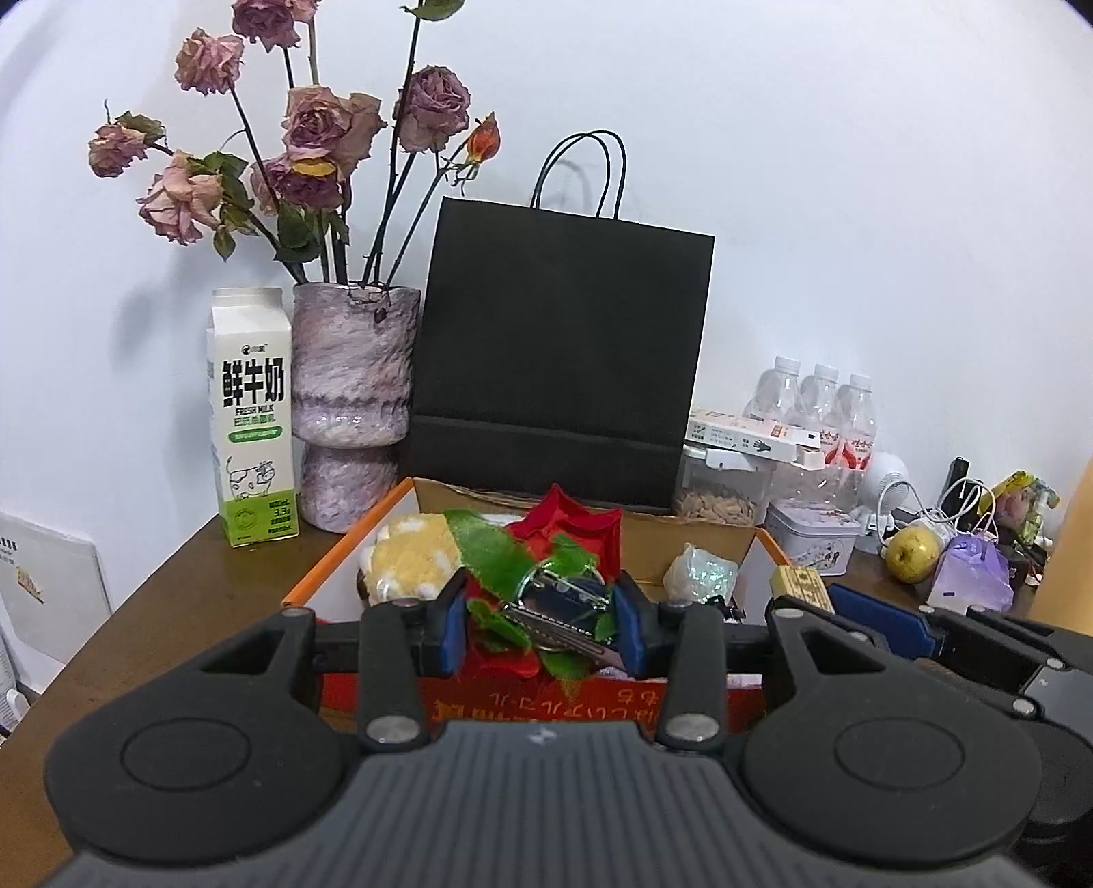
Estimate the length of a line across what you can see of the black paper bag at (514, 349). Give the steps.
Real size ~ 25.4 cm
Edge pixels: (417, 336), (695, 375)
Size in pixels = sqrt((695 - 417)**2 + (375 - 336)**2) = 281 px
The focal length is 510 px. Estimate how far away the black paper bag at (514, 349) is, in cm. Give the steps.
Depth = focal length * real size / size in pixels = 510 * 25.4 / 281 = 46.1 cm
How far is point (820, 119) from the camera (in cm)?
48.8
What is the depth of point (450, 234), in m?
0.418
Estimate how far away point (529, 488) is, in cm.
47.8
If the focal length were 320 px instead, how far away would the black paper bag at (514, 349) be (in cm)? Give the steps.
Depth = focal length * real size / size in pixels = 320 * 25.4 / 281 = 28.9 cm
